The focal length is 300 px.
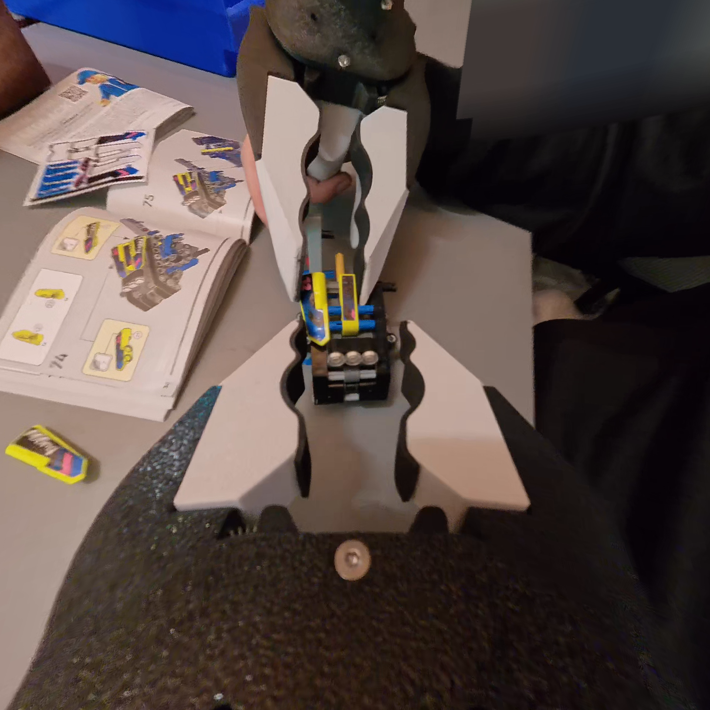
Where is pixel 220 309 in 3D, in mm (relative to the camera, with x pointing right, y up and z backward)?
(-88, 30, -196)

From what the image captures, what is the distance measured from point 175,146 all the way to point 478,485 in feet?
1.104

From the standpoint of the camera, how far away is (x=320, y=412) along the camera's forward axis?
0.560 feet

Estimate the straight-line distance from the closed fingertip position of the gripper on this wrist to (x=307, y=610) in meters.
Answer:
0.121

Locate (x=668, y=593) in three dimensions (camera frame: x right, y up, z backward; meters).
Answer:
(0.139, -0.106, -0.133)

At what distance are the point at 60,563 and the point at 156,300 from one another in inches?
5.14

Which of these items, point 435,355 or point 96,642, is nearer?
point 96,642

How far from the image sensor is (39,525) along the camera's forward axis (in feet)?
0.433

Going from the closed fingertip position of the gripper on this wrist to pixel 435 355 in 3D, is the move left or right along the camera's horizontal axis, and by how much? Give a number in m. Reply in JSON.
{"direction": "right", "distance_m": 0.029}

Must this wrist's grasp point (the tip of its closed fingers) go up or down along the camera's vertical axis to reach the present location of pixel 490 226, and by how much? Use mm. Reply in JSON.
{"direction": "up", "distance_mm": 102}

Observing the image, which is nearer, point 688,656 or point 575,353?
point 688,656

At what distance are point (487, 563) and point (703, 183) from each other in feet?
1.055

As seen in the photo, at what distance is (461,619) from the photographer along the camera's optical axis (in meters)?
0.043

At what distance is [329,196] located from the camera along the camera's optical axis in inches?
8.36

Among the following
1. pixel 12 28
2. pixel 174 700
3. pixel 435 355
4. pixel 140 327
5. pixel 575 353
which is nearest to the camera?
pixel 174 700

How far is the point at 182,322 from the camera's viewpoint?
17.3 centimetres

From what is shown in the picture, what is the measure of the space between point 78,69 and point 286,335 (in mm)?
432

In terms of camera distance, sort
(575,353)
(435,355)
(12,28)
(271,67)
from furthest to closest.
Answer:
(12,28)
(575,353)
(271,67)
(435,355)

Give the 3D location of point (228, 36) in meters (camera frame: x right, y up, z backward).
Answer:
(-0.129, 0.326, -0.304)

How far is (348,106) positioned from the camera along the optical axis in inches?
6.38

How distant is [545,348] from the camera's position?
0.229 metres

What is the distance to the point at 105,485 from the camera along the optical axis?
0.142m

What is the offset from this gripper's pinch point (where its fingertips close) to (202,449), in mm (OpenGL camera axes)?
(-38, -38, 79)

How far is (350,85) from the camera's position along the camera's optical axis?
15.0 centimetres

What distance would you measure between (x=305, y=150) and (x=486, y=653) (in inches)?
6.91

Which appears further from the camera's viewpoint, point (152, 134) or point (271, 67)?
point (152, 134)

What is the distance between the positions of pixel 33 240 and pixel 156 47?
0.300 metres
